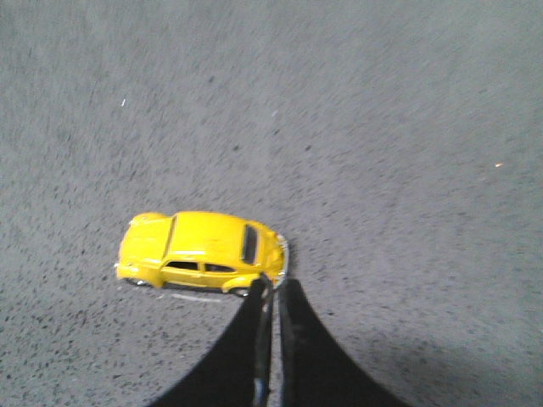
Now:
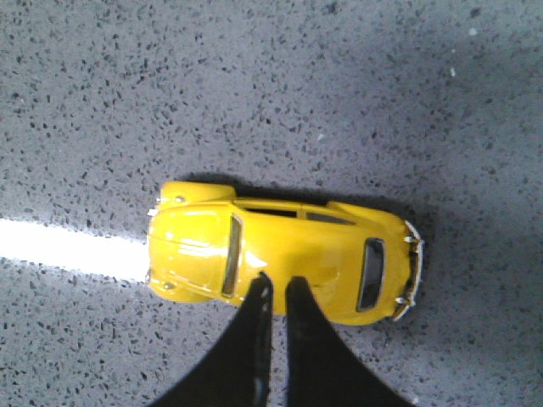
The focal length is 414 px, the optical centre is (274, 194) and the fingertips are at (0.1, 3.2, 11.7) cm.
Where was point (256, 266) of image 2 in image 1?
[184, 240]
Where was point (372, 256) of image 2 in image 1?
[248, 232]
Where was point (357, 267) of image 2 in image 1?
[239, 235]
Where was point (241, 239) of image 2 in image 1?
[175, 227]
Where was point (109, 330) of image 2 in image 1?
[81, 318]
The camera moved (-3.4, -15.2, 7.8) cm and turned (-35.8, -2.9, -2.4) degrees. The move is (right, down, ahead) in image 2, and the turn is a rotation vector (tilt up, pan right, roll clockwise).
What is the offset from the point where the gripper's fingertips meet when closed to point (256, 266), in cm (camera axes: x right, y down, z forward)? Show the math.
In image 1: (184, 240)
Lens distortion: small
Without the rotation = (184, 240) rotated by (35.8, 2.9, 2.4) degrees = (199, -43)
Disparity in y = -43 - 266 = -309 px
Pixels from centre = -43 - 194 = -237 px
Depth = (focal length * move down - pixels from centre * move ahead) / disparity = (414 * (-15.2) - (-237) * 7.8) / (-309) = (-6292.8 - (-1848.6)) / (-309) = -4444.2 / (-309) = 14.4 cm
Right of the camera = (x - centre x) * depth / focal length = (256 - 274) * 14.4 / 414 = -0.6 cm
Down from the camera = (y - centre y) * depth / focal length = (266 - 194) * 14.4 / 414 = 2.5 cm
Offset = (right, down, depth) - fingertips = (-0.6, 2.5, 14.4) - (0.1, 3.2, 11.7) = (-0.7, -0.7, 2.7) cm
Is that point where the fingertips would close? no
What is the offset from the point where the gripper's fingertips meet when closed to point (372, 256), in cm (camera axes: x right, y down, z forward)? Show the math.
In image 1: (248, 232)
Lens distortion: small
Without the rotation = (248, 232) rotated by (35.8, 2.9, 2.4) degrees = (272, -51)
Disparity in y = -51 - 256 = -307 px
Pixels from centre = -51 - 194 = -245 px
Depth = (focal length * move down - pixels from centre * move ahead) / disparity = (414 * (-15.2) - (-245) * 7.8) / (-307) = (-6292.8 - (-1911)) / (-307) = -4381.8 / (-307) = 14.3 cm
Right of the camera = (x - centre x) * depth / focal length = (372 - 274) * 14.3 / 414 = 3.4 cm
Down from the camera = (y - centre y) * depth / focal length = (256 - 194) * 14.3 / 414 = 2.1 cm
Offset = (right, down, depth) - fingertips = (3.4, 2.1, 14.3) - (0.1, 3.2, 11.7) = (3.3, -1.1, 2.6) cm
Is that point where the fingertips would close? no
